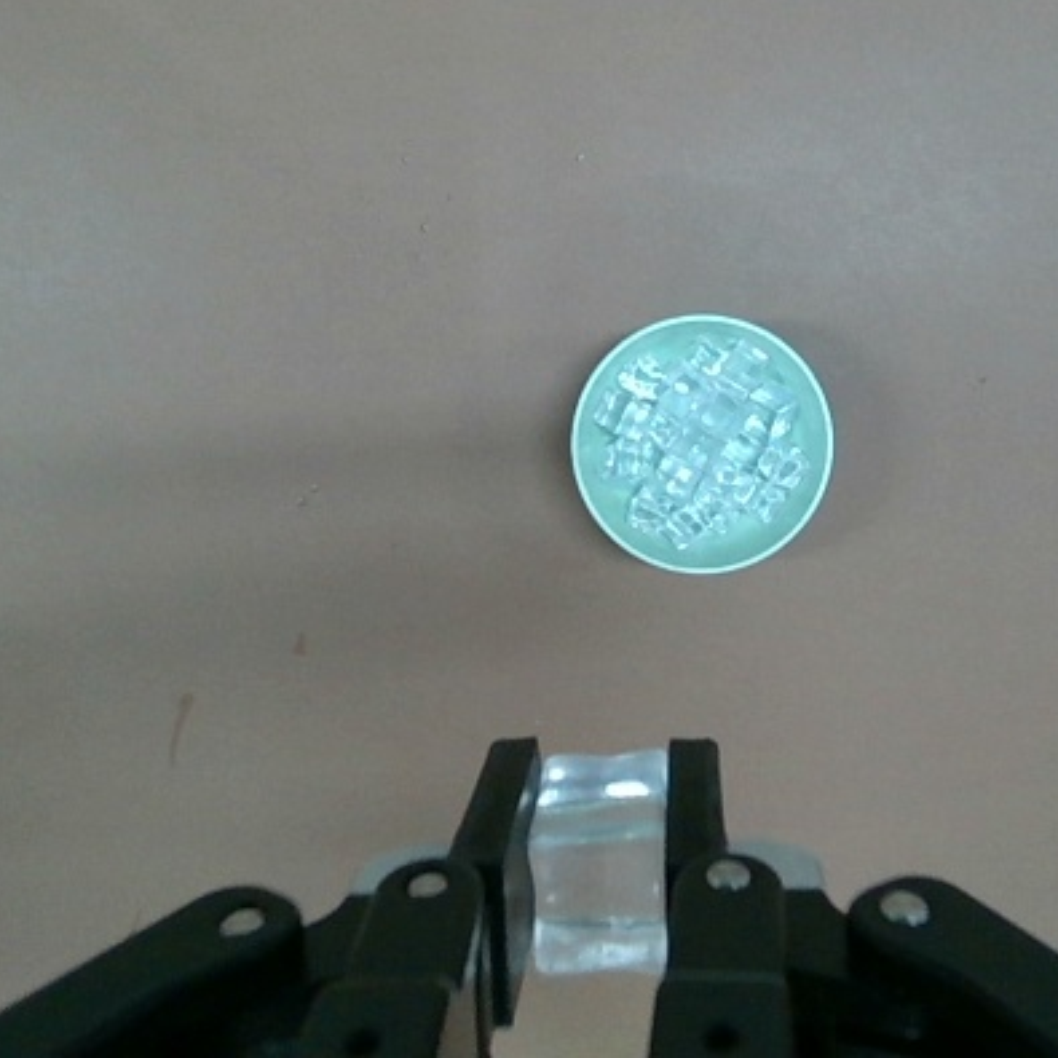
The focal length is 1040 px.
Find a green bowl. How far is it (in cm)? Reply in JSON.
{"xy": [751, 537], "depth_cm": 55.4}
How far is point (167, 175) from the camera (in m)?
0.569
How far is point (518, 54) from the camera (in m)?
0.560
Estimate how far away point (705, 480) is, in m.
0.560
